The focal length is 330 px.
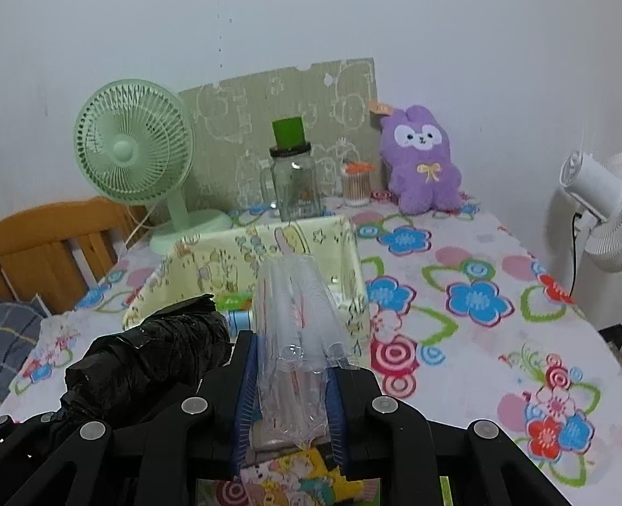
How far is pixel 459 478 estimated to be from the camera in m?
0.062

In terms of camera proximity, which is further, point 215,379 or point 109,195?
point 109,195

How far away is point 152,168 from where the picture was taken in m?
0.458

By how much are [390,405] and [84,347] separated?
422mm

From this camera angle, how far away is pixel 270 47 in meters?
0.563

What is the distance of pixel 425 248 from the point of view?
0.457 m

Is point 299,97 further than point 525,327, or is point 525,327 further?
point 299,97

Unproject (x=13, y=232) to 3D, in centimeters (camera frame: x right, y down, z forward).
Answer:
(-89.9, -6.5, 71.5)

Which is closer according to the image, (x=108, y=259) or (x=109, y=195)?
(x=109, y=195)

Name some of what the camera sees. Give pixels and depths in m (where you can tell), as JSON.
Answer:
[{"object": "flowered worktop", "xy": [480, 347], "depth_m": 0.281}, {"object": "clear plastic packet", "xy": [295, 330]}, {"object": "white fan", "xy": [615, 205]}]

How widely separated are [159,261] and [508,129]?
77.2cm

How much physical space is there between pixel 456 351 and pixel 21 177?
106.5 centimetres

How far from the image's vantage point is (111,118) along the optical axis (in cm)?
41.3

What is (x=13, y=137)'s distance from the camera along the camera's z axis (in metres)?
0.606

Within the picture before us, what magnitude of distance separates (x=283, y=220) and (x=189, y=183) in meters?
0.267

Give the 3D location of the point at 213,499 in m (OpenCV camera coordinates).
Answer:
(-0.067, 0.178, 0.186)

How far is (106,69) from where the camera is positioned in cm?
56.0

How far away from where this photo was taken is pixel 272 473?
0.185 metres
